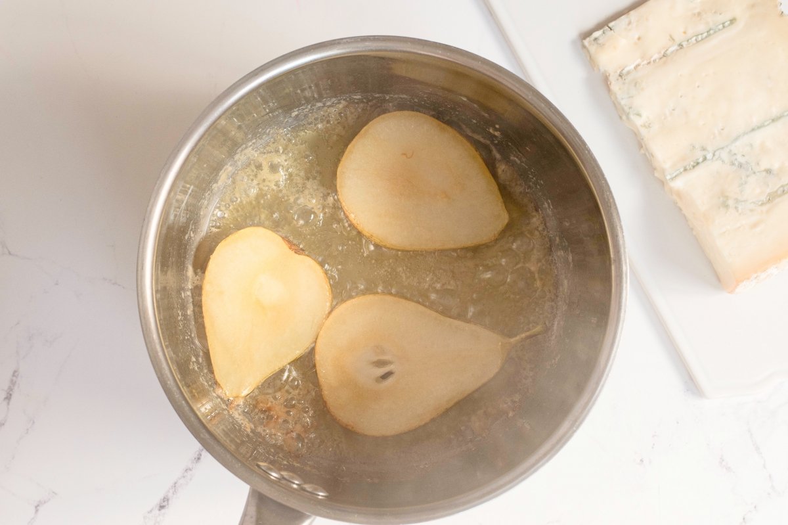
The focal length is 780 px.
Does a 90 mm opening suffice to grasp the saucepan rim at pixel (338, 52) across its width? Reply YES or NO.
NO

The stainless steel saucepan at pixel (477, 285): how wide? A rough figure will do.
215 mm

Looking at the picture, what's the actual width of the halved pear at pixel (401, 363)? A rough figure will do.
61 mm

